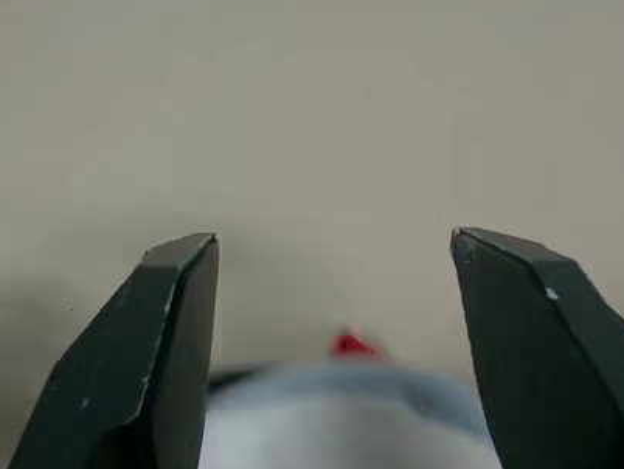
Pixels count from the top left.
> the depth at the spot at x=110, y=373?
0.064 m
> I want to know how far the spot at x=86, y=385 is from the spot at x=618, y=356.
0.057 m
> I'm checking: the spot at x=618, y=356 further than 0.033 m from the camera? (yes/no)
Yes
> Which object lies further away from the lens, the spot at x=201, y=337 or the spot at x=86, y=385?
The spot at x=201, y=337
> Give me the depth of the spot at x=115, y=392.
0.063 m
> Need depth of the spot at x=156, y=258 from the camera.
0.083 m
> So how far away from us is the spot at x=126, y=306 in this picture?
0.072 m
